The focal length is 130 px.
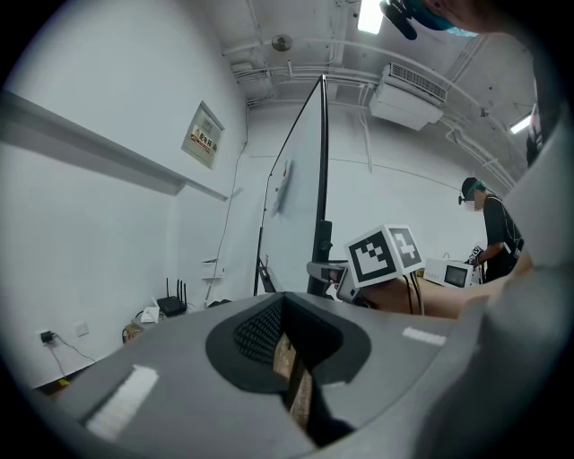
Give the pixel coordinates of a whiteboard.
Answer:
[300,188]

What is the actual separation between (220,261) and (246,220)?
2.070 ft

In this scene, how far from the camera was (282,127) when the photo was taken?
171.3 centimetres

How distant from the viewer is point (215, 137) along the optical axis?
48.85 inches

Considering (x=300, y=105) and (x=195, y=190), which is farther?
(x=300, y=105)

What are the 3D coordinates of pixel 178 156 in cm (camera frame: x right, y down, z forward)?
(-83.6, -55.9, 82.3)

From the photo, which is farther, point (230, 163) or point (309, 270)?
point (230, 163)

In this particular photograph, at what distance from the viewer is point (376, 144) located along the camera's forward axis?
1.53 meters

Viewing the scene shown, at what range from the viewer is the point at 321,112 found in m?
0.33

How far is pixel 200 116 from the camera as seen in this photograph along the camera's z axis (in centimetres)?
94.8

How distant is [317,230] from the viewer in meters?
0.29

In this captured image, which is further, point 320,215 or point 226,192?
point 226,192

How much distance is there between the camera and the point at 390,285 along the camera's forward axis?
15.0 centimetres

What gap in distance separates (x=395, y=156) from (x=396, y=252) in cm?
224.5

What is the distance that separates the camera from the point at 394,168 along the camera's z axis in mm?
1494

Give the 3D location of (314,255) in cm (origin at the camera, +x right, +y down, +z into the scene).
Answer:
(6.3, 5.9, 28.8)

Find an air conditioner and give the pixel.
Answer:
[408, 90]

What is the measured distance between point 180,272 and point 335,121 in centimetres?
269.2

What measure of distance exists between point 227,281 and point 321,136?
1.95 metres
